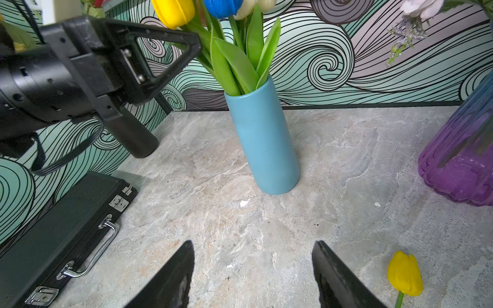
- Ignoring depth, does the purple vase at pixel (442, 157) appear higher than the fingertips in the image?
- yes
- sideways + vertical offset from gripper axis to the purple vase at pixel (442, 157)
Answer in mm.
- right 283 millimetres, down 33 millimetres
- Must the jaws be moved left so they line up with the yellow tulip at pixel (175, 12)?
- yes
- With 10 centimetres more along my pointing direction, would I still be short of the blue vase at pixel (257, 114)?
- yes
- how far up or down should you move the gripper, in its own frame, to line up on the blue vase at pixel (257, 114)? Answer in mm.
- up 23 millimetres
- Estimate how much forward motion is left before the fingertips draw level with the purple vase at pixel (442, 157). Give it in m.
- 0.165 metres
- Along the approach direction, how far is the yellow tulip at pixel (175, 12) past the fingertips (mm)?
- 129 millimetres
